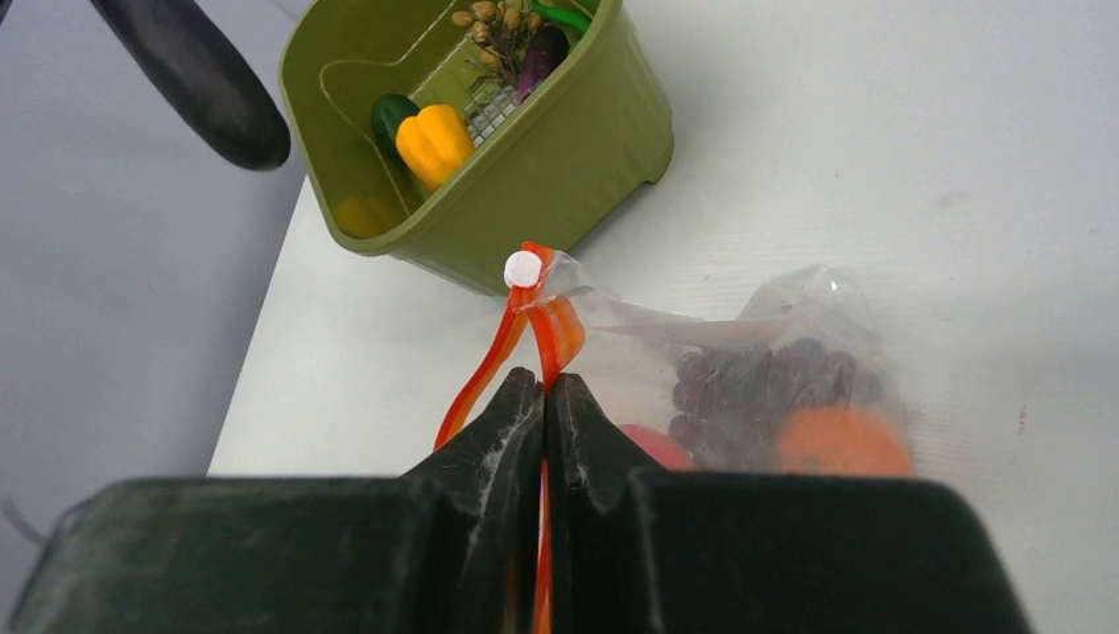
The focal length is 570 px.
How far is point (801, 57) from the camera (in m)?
0.452
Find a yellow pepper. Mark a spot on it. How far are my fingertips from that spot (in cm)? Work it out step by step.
Where the fingertips would meet: at (545, 384), depth ≈ 14.9 cm
Yellow pepper: at (433, 135), depth ≈ 53.8 cm
Ahead = object depth - fingertip depth = 53.8 - 14.9 = 38.9 cm
Right of the fingertips ≈ -11.3 cm
Down from the fingertips ≈ -18.7 cm
Distance = √(ahead² + right² + down²) = √(38.9² + (-11.3)² + (-18.7)²) = 44.6 cm
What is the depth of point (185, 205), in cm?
73.9
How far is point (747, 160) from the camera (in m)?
0.447
